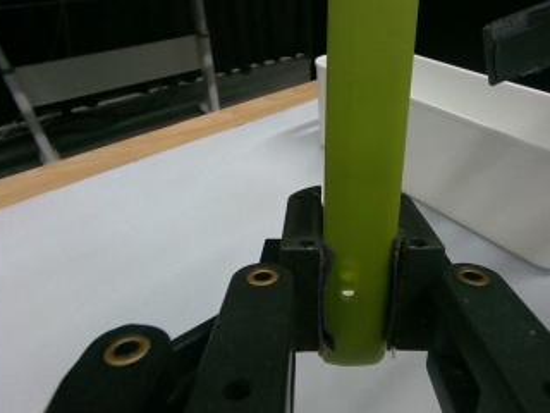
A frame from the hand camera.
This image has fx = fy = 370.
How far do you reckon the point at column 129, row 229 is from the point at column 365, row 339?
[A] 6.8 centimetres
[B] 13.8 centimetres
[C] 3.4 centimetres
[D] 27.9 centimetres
[D]
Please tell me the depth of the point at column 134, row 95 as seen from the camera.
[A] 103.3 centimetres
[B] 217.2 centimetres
[B]
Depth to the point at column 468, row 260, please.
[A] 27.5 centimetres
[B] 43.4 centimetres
[A]
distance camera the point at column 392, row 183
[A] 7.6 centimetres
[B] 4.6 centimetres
[A]
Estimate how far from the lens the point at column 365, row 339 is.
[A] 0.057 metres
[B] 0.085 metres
[B]
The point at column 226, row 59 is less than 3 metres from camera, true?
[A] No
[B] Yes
[B]
